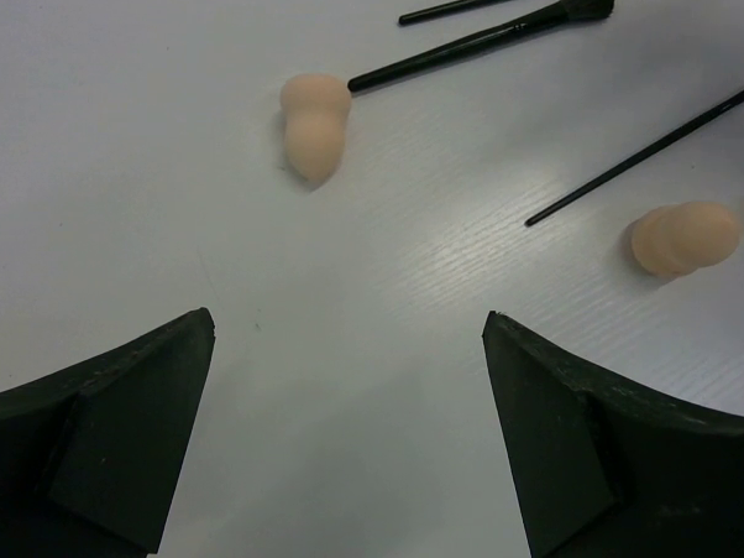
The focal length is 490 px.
### From the wrist camera's view, on which side of the gripper, left or right, could another object sit without sharing the black brush located at x=591, y=1's side?
left

### To centre the thin pencil located at x=679, y=131, which direction would be productive to pan, left or right?
right

